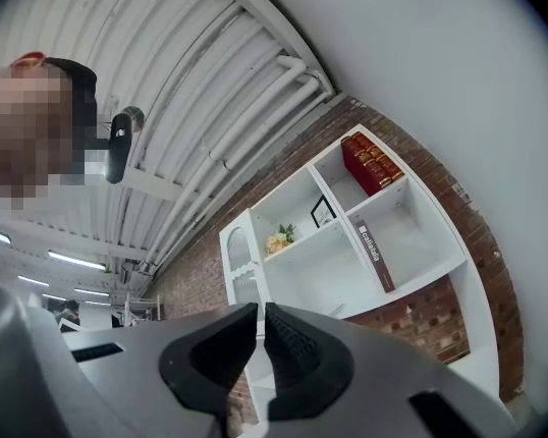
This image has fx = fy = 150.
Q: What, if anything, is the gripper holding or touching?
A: The gripper does not appear to be holding anything.
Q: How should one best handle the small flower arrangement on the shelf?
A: Gently, by its base, avoiding the petals
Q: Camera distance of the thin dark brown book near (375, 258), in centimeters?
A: About 42.7 centimetres.
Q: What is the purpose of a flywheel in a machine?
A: A flywheel stores rotational energy and helps to keep the machine's speed steady.
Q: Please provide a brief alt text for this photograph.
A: Tilted view of white shelves against brick wall
